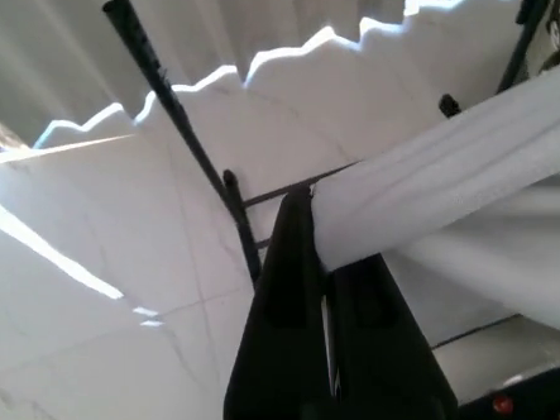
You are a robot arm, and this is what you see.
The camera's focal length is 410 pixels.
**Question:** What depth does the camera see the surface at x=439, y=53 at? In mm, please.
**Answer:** Approximately 1388mm

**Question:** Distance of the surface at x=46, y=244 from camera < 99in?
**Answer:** Yes

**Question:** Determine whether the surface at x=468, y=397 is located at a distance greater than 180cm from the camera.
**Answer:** No

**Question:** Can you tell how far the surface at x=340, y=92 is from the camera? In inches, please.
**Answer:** Approximately 54in

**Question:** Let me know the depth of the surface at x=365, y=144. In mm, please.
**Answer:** Approximately 1272mm

